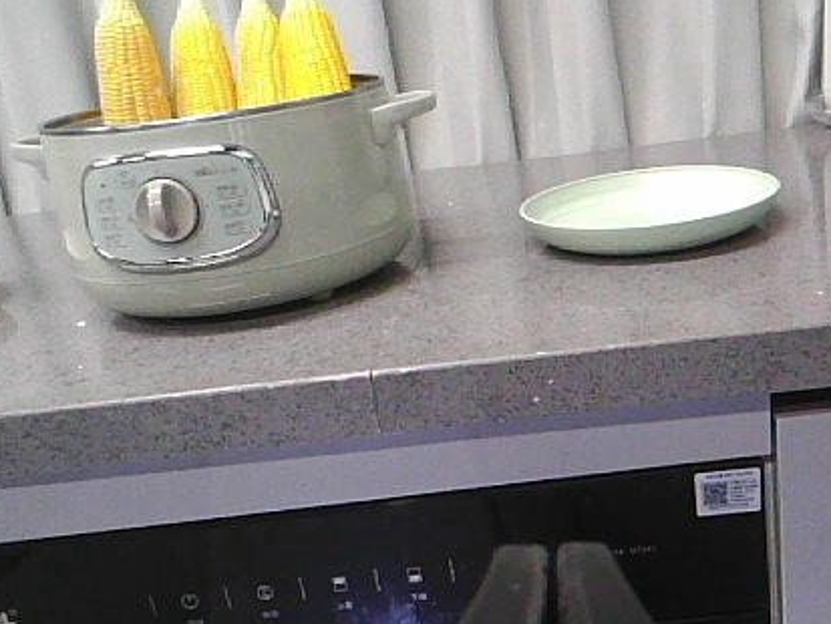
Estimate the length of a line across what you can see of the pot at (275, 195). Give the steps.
True size ≈ 23.6 cm
Edge pixels: (61, 225), (410, 177)
Size in the image = √((410 - 61)² + (225 - 177)²) = 352 px
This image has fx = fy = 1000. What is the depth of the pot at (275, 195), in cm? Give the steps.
Distance = focal length · true size / size in the image = 1000 · 23.6 / 352 = 67.0 cm
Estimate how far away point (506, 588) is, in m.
0.102
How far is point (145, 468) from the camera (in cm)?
59.2
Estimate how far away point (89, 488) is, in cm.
59.9
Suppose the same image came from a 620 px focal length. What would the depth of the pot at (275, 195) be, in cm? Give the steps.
Distance = focal length · true size / size in the image = 620 · 23.6 / 352 = 41.6 cm
